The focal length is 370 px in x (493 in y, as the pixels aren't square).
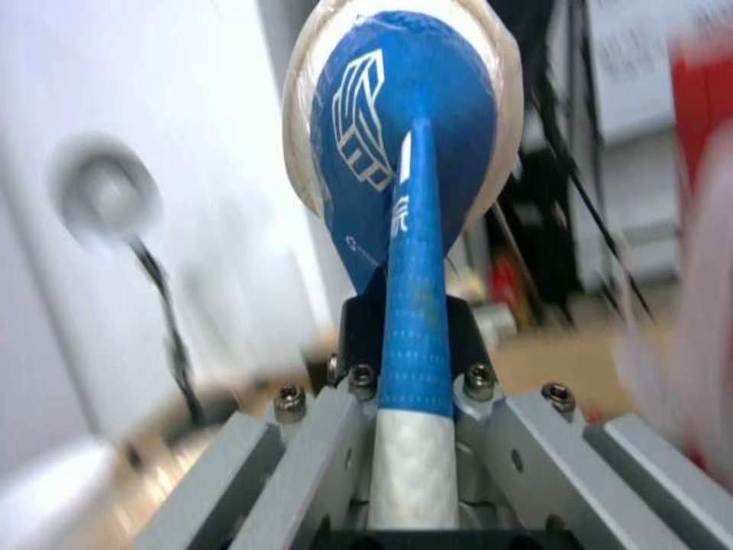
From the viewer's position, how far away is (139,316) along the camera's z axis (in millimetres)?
999

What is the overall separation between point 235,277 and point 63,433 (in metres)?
0.696

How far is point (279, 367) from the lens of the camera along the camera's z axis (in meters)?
0.817

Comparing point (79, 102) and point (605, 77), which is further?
point (605, 77)

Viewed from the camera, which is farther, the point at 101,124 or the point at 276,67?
the point at 101,124

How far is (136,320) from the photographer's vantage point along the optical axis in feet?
3.304

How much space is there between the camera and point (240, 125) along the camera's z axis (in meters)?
0.767

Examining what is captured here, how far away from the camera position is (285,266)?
31.46 inches

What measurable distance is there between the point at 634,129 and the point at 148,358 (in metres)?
2.348

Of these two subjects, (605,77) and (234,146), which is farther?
(605,77)

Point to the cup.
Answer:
[404, 130]

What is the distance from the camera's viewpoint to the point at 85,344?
3.633 feet

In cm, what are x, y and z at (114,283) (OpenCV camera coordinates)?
(-69.1, 1.3, 100.6)

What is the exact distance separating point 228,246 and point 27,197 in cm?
70.8

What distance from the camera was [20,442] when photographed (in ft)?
3.213

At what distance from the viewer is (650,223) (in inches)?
85.41

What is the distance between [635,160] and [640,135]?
0.221 m

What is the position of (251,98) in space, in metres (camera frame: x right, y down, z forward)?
(-0.233, -0.270, 0.745)
